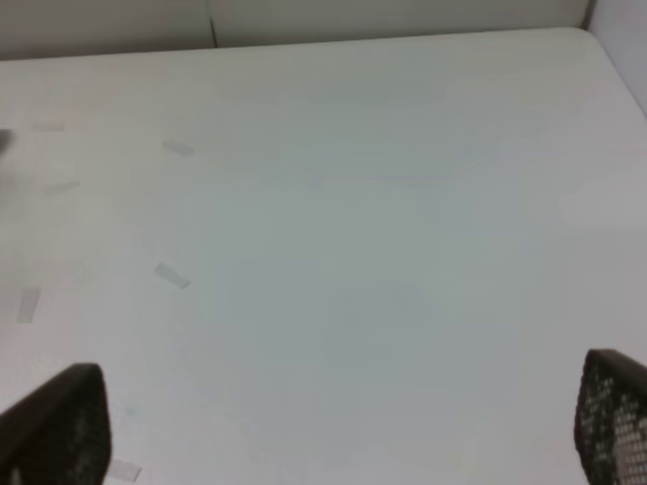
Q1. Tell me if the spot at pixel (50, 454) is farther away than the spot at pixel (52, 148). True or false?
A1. False

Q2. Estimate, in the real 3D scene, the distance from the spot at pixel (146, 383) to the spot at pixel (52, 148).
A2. About 27.9cm, straight-line.

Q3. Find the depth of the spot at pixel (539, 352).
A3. Approximately 40.5cm.

